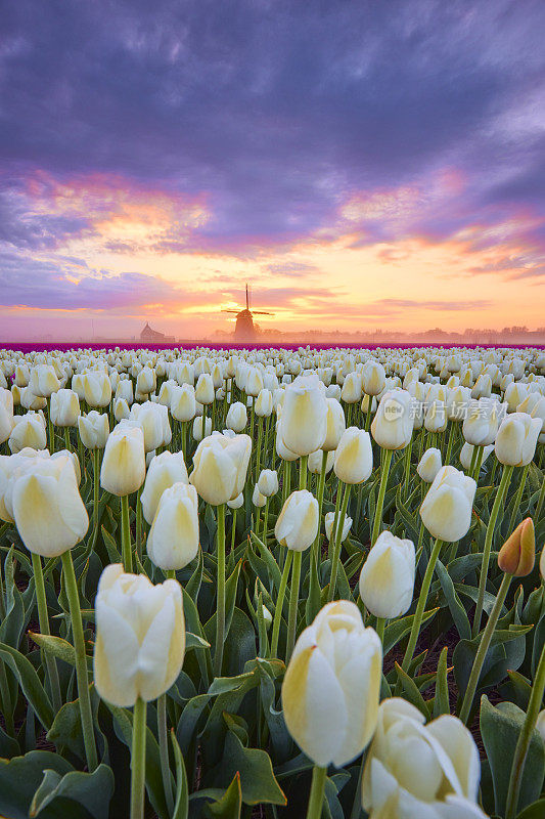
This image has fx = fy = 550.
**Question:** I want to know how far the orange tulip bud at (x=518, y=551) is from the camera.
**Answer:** About 38.3 centimeters

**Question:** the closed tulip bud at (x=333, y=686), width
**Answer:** About 4.1 centimeters

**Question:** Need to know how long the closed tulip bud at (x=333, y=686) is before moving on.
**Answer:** About 7.3 centimeters

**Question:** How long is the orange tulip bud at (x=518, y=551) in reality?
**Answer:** About 4.1 centimeters

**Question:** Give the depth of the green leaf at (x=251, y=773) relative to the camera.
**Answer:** About 39.3 centimeters

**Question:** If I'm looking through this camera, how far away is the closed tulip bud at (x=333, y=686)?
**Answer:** About 23.6 centimeters

